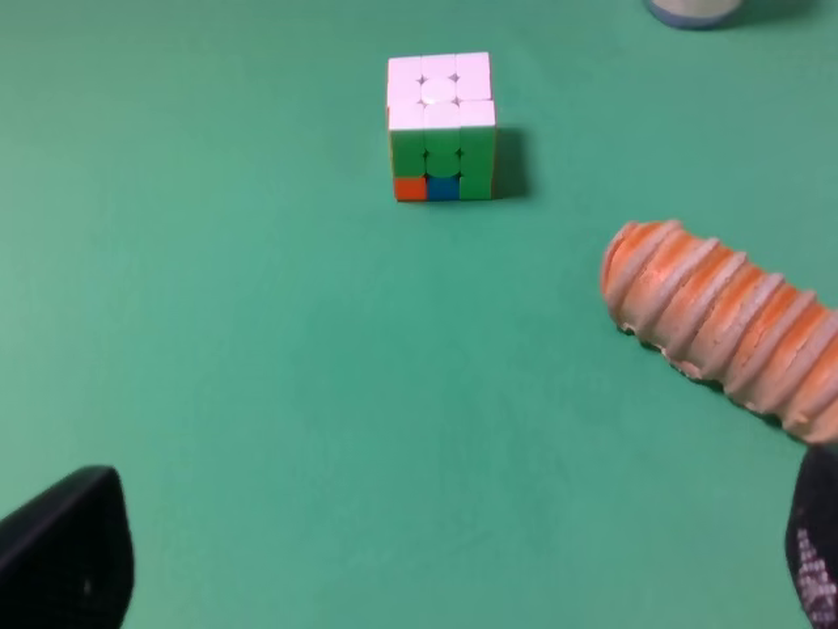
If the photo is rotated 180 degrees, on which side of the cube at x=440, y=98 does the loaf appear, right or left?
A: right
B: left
B

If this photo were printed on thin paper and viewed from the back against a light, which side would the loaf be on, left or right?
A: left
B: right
A

